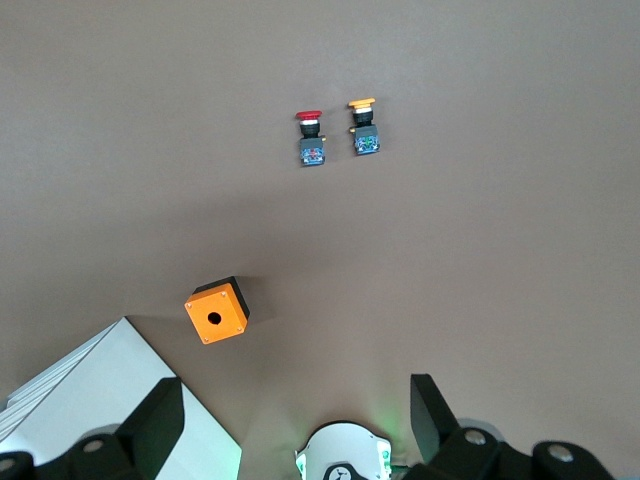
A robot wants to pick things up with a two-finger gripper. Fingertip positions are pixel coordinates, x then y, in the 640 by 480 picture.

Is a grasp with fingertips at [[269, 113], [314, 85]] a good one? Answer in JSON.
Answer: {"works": false, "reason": "misses"}

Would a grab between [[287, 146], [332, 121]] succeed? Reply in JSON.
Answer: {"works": true}

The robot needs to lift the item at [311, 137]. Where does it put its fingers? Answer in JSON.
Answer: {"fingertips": [[294, 140], [331, 136]]}

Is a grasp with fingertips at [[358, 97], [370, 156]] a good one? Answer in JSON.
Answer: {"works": true}

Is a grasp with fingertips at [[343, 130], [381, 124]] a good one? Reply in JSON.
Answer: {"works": true}

